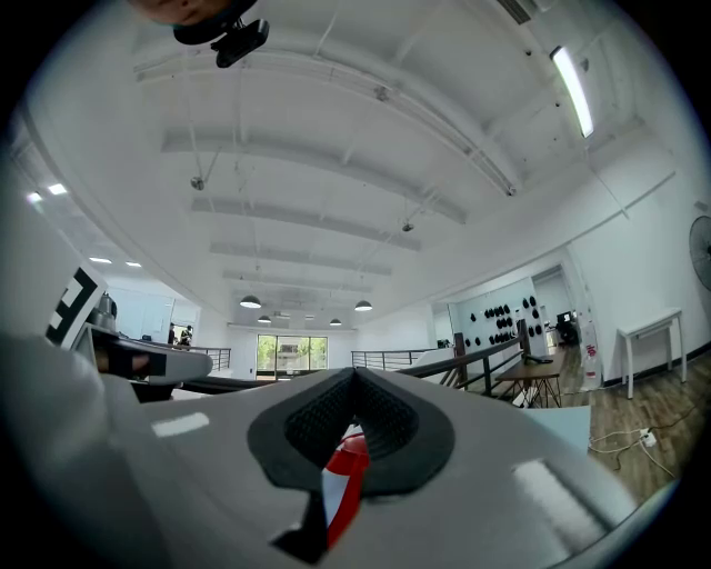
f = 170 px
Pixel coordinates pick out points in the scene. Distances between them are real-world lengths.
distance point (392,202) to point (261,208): 2.64 m
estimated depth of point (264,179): 2.39 m
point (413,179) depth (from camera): 2.51 m
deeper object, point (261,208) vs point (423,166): point (261,208)
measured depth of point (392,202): 3.03 m
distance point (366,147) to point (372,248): 2.63 m
